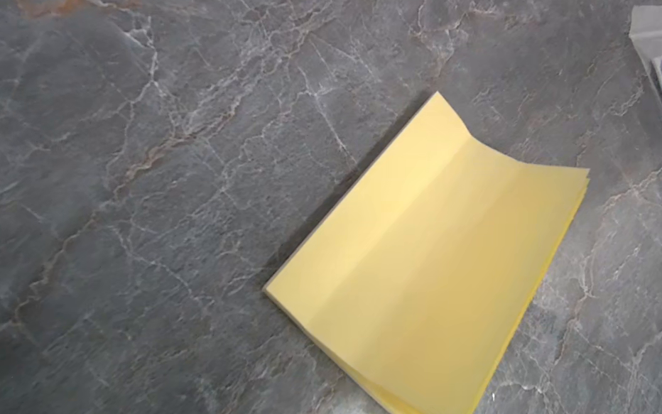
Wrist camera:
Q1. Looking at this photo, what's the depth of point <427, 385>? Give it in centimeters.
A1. 14.4 centimeters.

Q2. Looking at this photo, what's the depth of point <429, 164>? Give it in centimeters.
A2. 18.8 centimeters.

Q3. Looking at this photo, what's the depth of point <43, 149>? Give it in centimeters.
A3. 14.3 centimeters.

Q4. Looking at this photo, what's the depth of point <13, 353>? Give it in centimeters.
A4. 13.3 centimeters.

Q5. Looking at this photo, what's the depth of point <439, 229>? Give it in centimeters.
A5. 17.9 centimeters.

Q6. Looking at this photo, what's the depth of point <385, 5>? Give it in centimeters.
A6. 19.6 centimeters.

